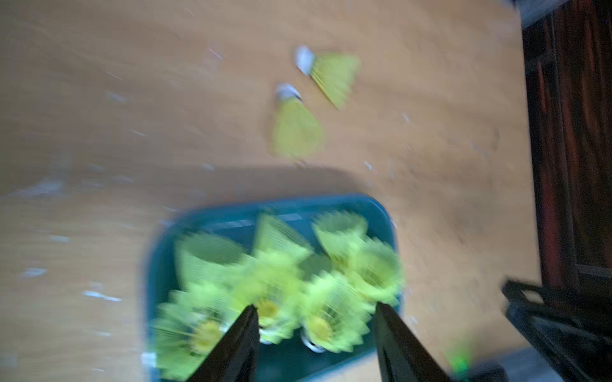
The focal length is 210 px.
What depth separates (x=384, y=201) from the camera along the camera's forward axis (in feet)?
1.084

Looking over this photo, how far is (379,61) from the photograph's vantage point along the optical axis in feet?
1.140

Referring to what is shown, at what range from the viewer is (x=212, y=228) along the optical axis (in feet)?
0.773

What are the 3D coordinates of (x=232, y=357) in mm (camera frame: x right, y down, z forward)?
(-27, 52, 72)

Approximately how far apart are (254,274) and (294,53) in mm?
271

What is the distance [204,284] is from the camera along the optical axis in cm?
18.9

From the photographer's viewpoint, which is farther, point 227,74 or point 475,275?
point 475,275

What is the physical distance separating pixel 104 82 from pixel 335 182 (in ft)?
0.910

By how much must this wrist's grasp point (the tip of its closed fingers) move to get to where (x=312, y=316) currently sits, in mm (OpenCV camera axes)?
(1, 66, 119)

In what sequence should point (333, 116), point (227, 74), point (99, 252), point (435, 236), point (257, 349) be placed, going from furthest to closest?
point (435, 236)
point (333, 116)
point (227, 74)
point (99, 252)
point (257, 349)

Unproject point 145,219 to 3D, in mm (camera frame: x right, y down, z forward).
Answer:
(-174, 27, 224)

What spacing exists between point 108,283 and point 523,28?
897mm

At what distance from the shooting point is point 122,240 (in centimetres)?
21.6

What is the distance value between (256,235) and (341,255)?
10.1 centimetres

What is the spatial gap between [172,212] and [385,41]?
1.290ft

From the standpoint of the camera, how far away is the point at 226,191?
253 millimetres

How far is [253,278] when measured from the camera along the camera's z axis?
20.7 centimetres

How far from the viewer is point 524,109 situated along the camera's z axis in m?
0.482

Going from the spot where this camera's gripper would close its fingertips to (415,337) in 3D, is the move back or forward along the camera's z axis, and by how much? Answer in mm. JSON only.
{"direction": "back", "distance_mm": 27}

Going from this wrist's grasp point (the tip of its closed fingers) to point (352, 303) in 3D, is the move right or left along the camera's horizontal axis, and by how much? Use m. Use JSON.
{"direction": "right", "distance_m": 0.041}

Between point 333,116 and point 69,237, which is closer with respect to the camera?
point 69,237

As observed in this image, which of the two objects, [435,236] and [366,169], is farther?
[435,236]

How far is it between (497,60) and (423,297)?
49.2 cm

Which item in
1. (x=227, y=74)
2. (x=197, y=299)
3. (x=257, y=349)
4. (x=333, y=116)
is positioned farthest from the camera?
(x=333, y=116)

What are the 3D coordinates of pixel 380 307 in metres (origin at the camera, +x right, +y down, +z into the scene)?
(0.027, 0.042, 0.084)

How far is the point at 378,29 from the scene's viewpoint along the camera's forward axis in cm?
35.1

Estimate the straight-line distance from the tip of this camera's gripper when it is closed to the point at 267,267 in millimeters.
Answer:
126
